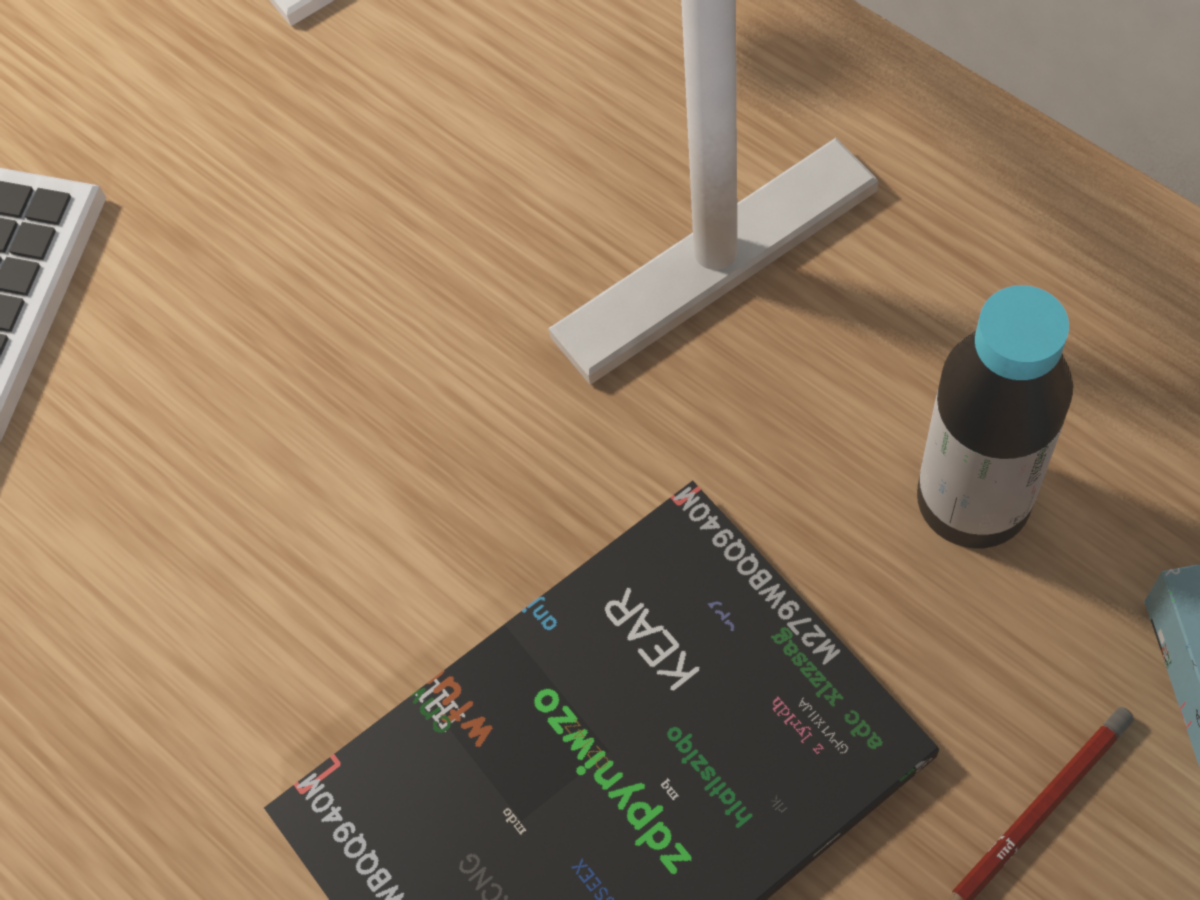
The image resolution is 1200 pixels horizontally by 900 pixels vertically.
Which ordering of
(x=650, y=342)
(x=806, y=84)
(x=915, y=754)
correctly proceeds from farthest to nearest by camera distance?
(x=806, y=84), (x=650, y=342), (x=915, y=754)

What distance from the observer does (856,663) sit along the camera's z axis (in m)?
0.687

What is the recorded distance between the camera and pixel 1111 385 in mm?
744

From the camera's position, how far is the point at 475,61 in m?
0.843

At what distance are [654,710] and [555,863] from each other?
7.0cm

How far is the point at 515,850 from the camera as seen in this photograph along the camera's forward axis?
26.21 inches

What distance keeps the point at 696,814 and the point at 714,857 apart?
1.8 cm

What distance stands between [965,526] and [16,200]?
0.451 metres

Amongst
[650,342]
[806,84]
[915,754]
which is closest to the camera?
[915,754]

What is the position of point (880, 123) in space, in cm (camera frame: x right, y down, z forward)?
(12.9, -15.0, 81.0)

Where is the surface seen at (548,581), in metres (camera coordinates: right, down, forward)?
(-0.021, 0.054, 0.725)

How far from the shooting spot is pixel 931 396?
0.748 metres

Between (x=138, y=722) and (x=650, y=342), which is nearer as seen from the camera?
(x=138, y=722)

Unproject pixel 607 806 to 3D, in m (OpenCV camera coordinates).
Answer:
(0.003, 0.136, 0.670)

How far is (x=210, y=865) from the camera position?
0.684 metres

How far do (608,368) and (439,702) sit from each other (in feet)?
0.539

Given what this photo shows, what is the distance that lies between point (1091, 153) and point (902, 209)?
90 mm

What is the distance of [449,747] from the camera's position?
685mm

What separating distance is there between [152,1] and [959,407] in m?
0.476

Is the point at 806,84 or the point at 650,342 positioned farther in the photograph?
the point at 806,84

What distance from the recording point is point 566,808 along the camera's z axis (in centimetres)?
67.1

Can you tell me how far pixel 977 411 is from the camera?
623 mm
